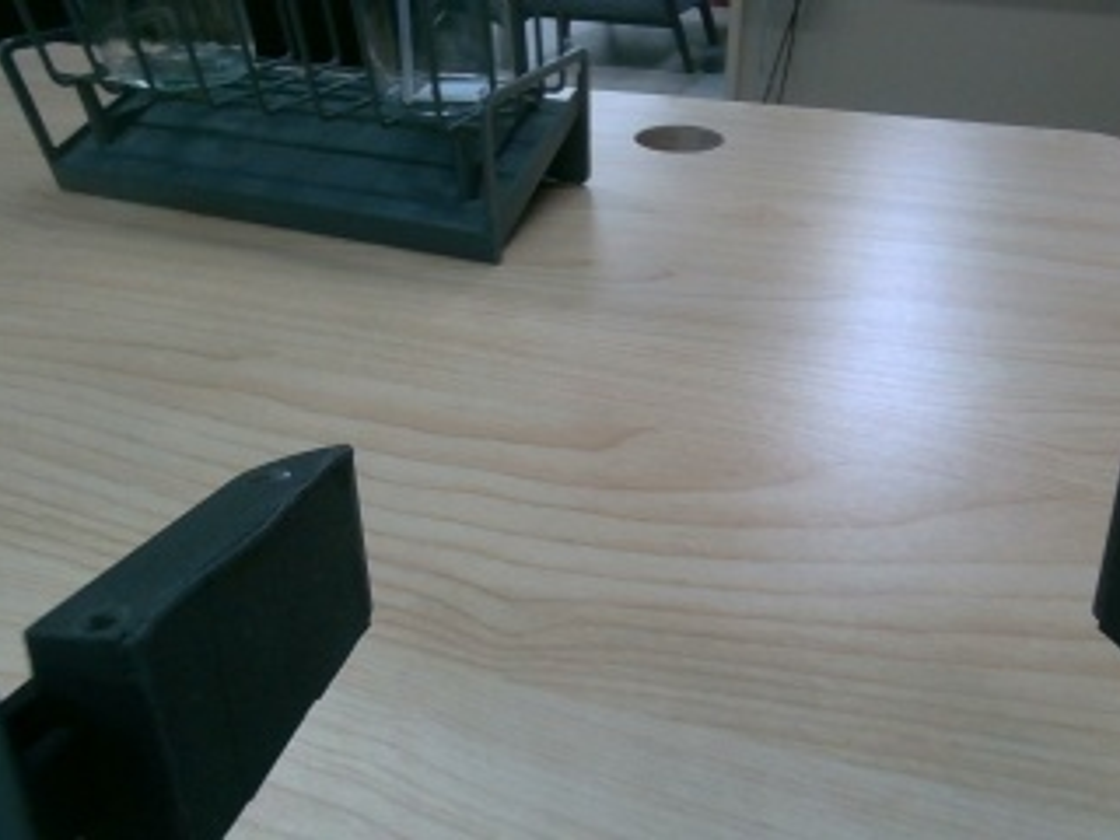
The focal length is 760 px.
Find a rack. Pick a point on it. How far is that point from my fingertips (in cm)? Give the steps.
Where the fingertips would meet: at (727, 463), depth ≈ 11.2 cm
Rack: at (288, 148), depth ≈ 32.8 cm
Ahead = object depth − fingertip depth = 32.8 − 11.2 = 21.6 cm
Right of the fingertips ≈ -17.3 cm
Down from the fingertips ≈ -12.4 cm
Straight-line distance = √(ahead² + right² + down²) = √(21.6² + (-17.3)² + (-12.4)²) = 30.3 cm
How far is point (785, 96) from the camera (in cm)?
151.3
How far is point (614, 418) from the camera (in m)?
0.220
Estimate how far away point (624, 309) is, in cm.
26.9
